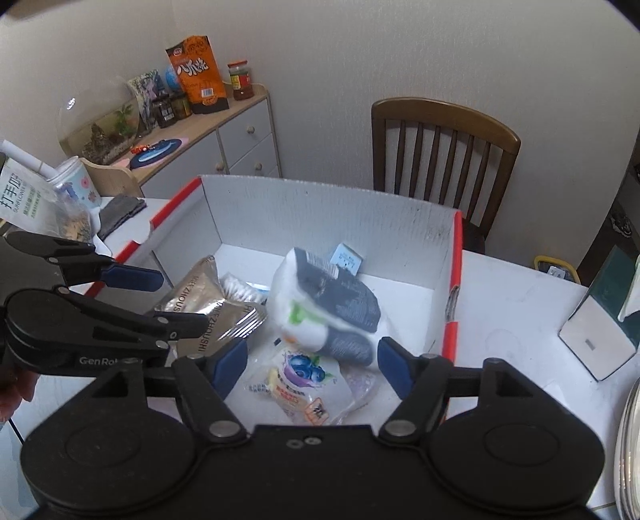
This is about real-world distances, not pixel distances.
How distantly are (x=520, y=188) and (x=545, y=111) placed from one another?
292mm

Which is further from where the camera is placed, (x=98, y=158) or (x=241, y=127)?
(x=241, y=127)

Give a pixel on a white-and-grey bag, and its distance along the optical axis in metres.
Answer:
(331,303), 0.232 metres

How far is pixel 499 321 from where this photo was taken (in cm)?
27.2

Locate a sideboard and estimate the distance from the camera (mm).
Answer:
(239, 132), 795 mm

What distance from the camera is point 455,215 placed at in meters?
0.230

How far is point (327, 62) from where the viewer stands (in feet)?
2.435

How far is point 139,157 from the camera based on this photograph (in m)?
0.587

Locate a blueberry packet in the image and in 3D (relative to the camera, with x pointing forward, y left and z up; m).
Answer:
[300,376], at (0.207, 0.010, -0.075)

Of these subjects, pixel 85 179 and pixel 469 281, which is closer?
pixel 469 281

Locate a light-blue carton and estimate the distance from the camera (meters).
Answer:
(347, 258), 0.305 meters

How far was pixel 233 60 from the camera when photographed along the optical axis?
0.808 m

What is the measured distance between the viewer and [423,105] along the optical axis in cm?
72.2

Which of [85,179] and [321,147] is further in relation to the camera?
[321,147]

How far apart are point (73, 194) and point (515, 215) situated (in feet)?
4.227

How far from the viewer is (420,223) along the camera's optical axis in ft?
0.831

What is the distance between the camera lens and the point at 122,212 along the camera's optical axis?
465 millimetres

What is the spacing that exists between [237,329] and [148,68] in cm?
99.6

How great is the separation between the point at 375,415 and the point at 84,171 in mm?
679

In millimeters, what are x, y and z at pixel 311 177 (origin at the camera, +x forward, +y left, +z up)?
(1097, 13, 366)

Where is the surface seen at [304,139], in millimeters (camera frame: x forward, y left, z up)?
(980, 36, 476)

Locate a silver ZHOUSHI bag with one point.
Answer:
(208, 308)
